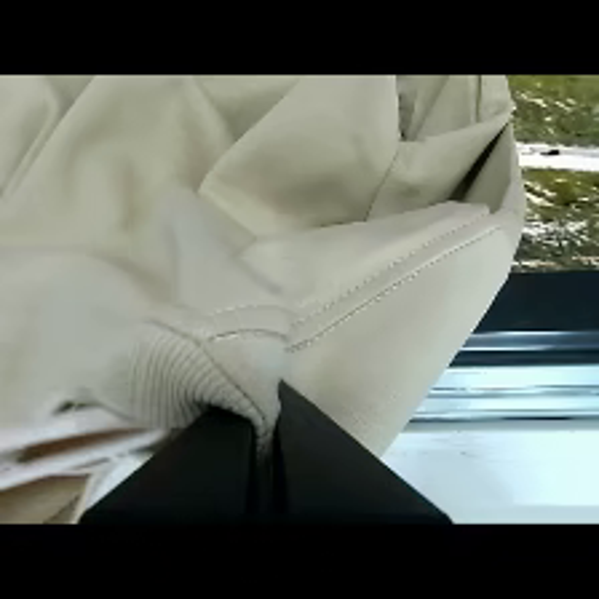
Camera-to-point at [592, 314] range (inches)? Digits only.
16.1

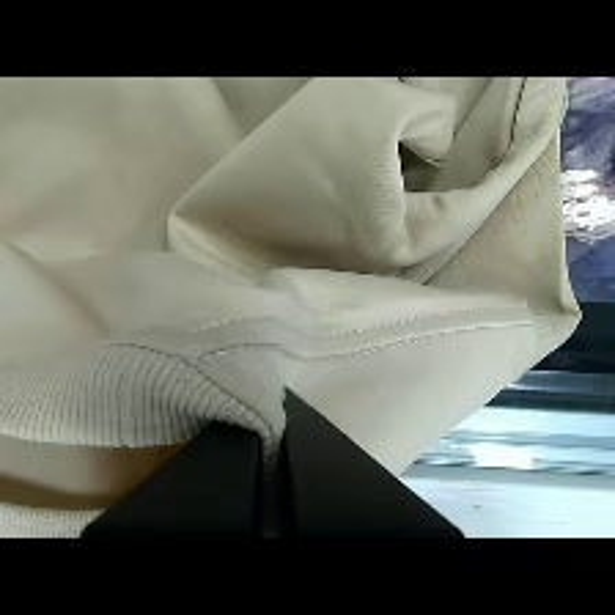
Camera-to-point at [514, 517] range (inches)? Digits only.
15.1

